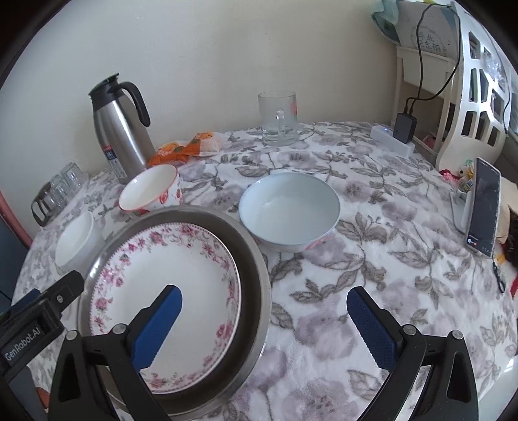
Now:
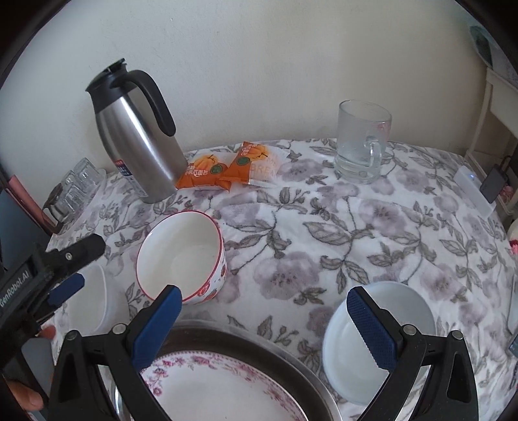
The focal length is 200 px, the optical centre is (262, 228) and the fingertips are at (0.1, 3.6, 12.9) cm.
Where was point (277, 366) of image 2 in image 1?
[209, 221]
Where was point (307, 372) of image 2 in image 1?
[228, 219]
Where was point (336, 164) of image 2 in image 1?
[264, 138]
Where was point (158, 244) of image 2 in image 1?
[134, 191]
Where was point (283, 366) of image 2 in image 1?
[214, 219]
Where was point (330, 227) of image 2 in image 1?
[254, 168]
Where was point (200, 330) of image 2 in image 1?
[158, 214]
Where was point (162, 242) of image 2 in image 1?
[137, 190]
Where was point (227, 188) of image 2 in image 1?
[185, 161]
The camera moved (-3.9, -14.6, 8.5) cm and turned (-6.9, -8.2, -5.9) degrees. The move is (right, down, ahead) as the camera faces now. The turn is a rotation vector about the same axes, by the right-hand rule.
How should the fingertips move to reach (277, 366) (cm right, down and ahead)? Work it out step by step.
Same point in image 1: (209, 221)
Lens distortion: too large to triangulate
Depth: about 12.7 cm
Right of the camera: about 1.2 cm
Down from the camera: about 10.7 cm
Offset = (right, down, depth) - fingertips = (1.2, 10.7, 12.7) - (0.1, 3.6, 12.9) = (1.1, 7.1, -0.2) cm
Would closing now pinch that exact spot? no
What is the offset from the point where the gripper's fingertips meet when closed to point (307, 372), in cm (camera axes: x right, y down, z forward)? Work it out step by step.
Same point in image 1: (228, 219)
Lens distortion: too large to triangulate
Depth: about 11.8 cm
Right of the camera: about 3.3 cm
Down from the camera: about 10.8 cm
Offset = (right, down, depth) - fingertips = (3.3, 10.8, 11.8) - (0.1, 3.6, 12.9) = (3.2, 7.2, -1.1) cm
Would closing now pinch that exact spot? no
